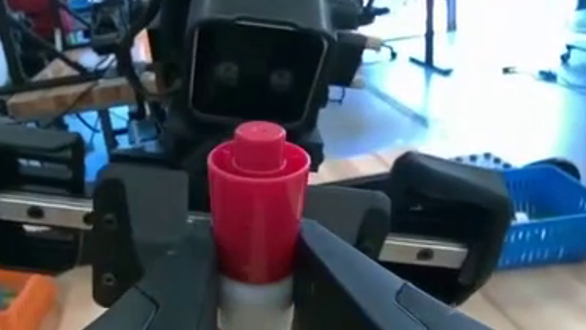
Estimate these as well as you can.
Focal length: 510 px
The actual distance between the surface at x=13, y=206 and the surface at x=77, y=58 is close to 210.1 cm.
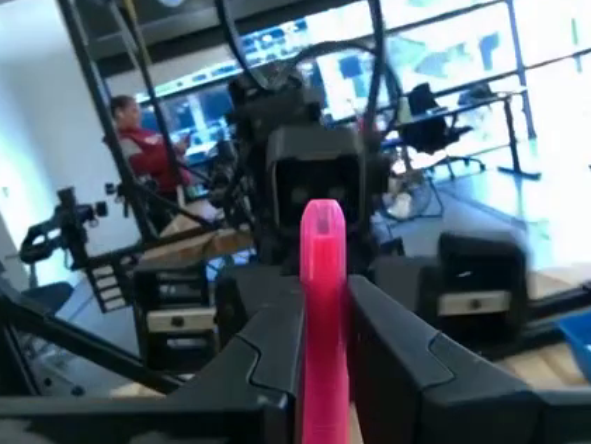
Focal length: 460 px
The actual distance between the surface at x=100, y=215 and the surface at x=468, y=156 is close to 353.7 cm.
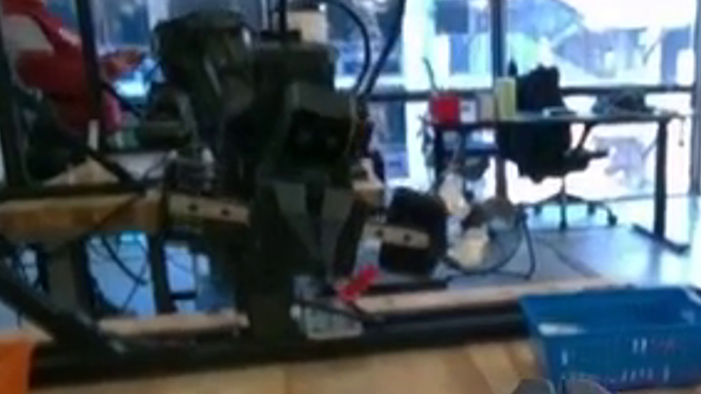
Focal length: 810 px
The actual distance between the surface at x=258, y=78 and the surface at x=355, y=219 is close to 12.3 cm.
